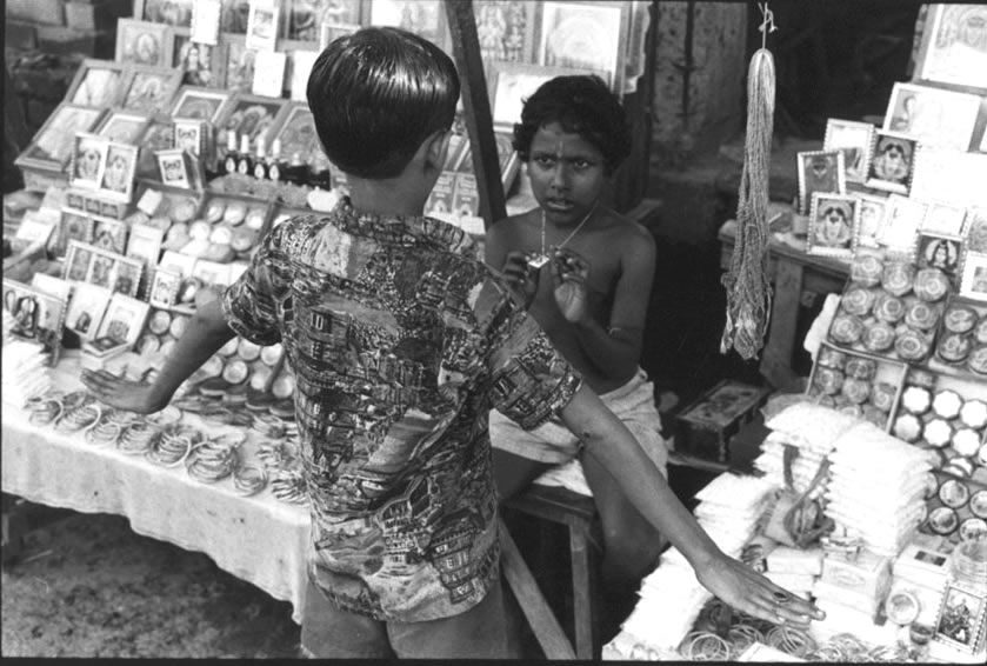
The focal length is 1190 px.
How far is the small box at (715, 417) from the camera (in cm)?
375.6
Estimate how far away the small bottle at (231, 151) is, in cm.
441.4
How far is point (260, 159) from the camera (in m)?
4.344
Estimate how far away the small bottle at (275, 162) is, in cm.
431.6
